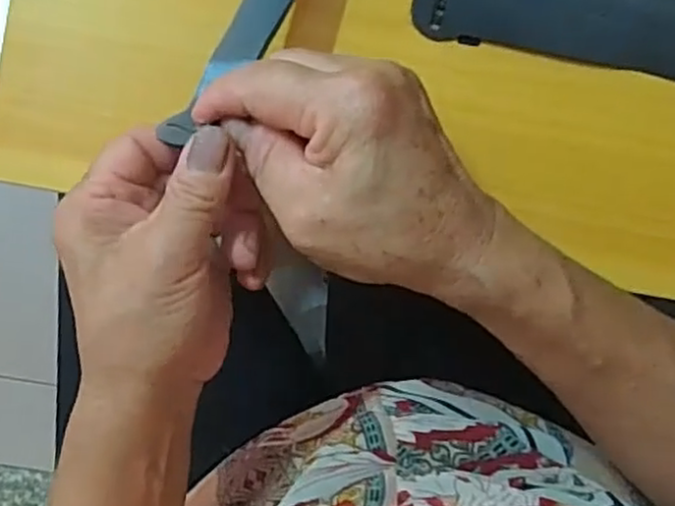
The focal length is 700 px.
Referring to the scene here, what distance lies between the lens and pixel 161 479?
0.282m

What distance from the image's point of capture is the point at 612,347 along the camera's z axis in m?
0.272

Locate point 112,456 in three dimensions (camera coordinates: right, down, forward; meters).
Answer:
(-0.087, 0.078, 0.264)

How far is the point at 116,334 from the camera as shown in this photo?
250mm

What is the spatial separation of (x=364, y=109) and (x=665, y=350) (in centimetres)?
15.5

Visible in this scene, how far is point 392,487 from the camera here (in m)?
0.313

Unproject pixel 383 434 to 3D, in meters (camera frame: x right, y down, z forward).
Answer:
(0.021, 0.087, 0.336)

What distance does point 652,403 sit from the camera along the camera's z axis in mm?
279

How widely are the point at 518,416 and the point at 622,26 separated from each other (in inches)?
7.91

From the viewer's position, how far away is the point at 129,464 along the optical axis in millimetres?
269

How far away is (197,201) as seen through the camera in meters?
0.255

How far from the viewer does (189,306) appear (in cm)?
25.2

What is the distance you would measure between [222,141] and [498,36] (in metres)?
0.149

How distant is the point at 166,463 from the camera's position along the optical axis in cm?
28.3

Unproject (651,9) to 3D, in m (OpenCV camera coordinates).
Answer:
(0.143, -0.112, 0.333)
